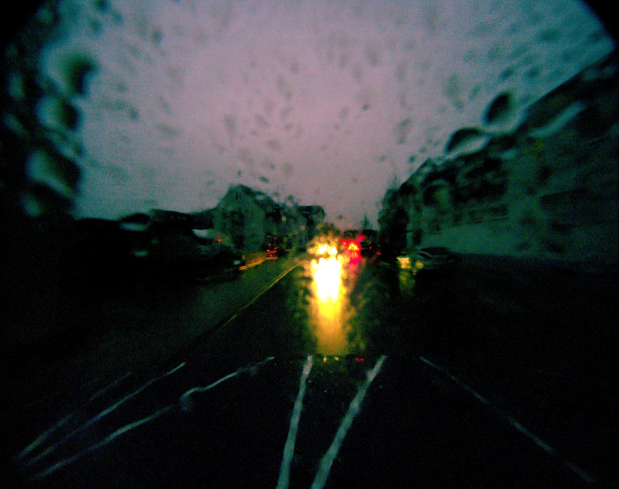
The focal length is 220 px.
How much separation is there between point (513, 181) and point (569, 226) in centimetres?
349

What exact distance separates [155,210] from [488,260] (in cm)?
8237

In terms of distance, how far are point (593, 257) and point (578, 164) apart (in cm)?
341

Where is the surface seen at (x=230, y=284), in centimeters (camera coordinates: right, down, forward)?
(-338, 158, 915)

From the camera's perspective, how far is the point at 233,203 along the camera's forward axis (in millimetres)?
39961

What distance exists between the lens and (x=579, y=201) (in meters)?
8.03

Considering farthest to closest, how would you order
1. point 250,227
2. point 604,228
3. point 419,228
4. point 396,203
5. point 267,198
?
1. point 267,198
2. point 250,227
3. point 419,228
4. point 396,203
5. point 604,228

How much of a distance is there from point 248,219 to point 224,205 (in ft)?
18.6

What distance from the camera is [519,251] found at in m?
10.4

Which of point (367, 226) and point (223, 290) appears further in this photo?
point (367, 226)

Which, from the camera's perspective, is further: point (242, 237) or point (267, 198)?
point (267, 198)

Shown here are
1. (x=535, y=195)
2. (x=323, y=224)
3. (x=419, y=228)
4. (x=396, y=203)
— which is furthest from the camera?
(x=323, y=224)

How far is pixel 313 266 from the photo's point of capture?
1664cm

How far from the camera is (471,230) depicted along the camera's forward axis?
1374 centimetres

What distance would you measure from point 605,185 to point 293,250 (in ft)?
142

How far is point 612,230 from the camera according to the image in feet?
23.1

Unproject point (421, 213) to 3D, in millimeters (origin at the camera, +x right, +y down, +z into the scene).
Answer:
(10905, -3268, 21471)

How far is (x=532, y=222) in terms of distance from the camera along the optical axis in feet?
31.9

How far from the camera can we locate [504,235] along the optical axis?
37.0 feet

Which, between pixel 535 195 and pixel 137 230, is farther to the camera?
pixel 535 195

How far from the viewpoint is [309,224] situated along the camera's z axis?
189ft

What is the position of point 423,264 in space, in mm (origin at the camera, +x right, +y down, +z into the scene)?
(5263, 838, 10119)

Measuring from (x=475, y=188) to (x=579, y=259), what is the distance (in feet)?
21.5
